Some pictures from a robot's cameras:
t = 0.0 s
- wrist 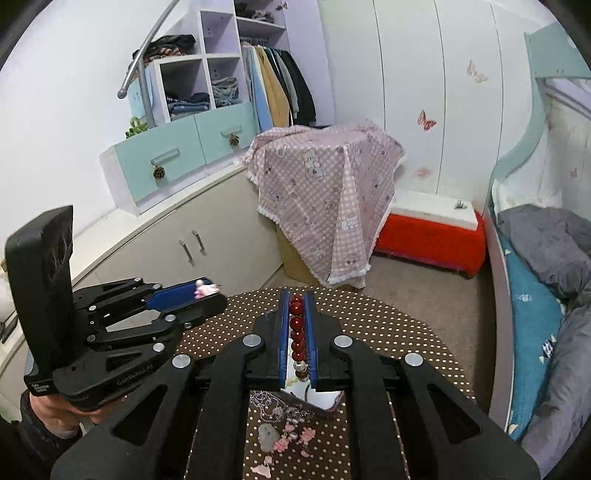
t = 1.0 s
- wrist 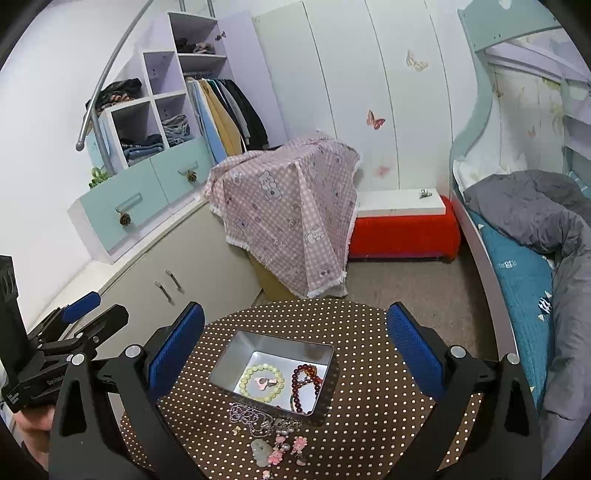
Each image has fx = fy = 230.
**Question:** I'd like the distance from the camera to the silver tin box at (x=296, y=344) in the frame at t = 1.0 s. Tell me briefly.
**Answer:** Roughly 27.0 cm from the viewpoint.

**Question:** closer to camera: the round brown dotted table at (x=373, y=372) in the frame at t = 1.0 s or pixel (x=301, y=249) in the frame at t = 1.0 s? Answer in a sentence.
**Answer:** The round brown dotted table at (x=373, y=372) in the frame at t = 1.0 s is the nearer one.

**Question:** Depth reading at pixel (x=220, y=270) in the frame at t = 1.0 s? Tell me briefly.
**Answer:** Approximately 107.9 cm.

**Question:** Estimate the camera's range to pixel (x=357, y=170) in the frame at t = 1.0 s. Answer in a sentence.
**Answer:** Pixel (x=357, y=170) in the frame at t = 1.0 s sits about 147.2 cm away.

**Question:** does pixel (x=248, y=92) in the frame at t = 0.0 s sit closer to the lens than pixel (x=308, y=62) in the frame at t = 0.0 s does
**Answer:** Yes.

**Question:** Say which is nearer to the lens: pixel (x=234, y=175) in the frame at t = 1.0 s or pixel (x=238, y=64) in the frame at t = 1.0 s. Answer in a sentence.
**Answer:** It's pixel (x=234, y=175) in the frame at t = 1.0 s.

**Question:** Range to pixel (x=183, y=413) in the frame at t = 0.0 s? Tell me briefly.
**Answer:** Around 4.3 cm.

